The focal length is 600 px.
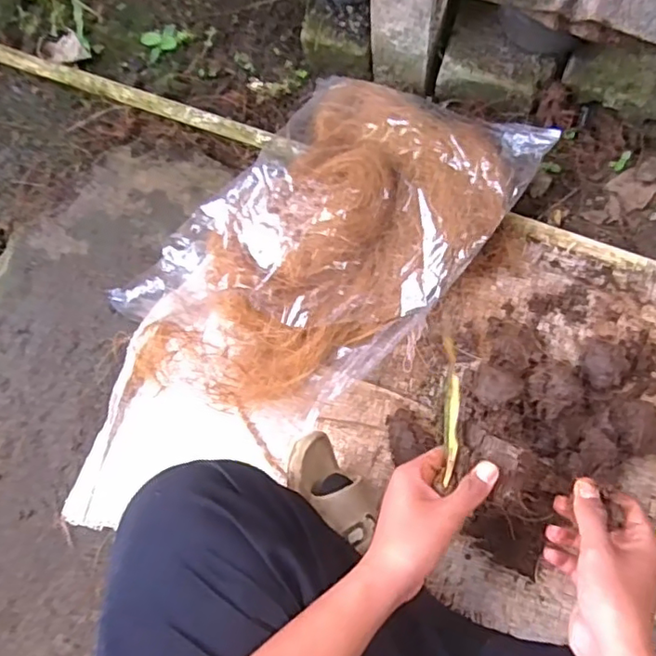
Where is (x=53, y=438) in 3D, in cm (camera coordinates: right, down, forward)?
(-32.3, 13.4, 74.2)

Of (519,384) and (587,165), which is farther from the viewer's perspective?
(587,165)

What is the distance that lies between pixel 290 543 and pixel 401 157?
1.381 ft

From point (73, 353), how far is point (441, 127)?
525mm

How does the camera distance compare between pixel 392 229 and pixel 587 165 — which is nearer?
pixel 392 229

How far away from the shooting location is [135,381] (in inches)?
28.76

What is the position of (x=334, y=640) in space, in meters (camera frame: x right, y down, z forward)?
(0.005, 0.210, 0.394)

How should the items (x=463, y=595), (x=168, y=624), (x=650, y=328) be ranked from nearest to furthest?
1. (x=168, y=624)
2. (x=463, y=595)
3. (x=650, y=328)

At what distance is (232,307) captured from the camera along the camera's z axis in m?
0.68

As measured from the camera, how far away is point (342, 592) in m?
0.43

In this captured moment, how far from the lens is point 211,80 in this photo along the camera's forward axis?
0.90 m

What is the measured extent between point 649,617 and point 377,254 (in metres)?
0.44

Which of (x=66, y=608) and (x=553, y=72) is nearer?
(x=66, y=608)

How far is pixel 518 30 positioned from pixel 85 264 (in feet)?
2.08

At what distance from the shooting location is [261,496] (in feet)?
1.57

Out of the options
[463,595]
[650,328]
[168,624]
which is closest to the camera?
[168,624]

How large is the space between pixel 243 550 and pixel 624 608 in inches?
10.77

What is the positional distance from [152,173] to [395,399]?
0.45 meters

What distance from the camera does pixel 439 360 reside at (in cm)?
72.2

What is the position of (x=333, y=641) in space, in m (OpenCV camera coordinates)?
(0.005, 0.210, 0.393)

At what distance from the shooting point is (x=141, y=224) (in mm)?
805

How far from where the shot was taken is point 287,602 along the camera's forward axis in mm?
438

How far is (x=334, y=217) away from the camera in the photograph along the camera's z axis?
638mm
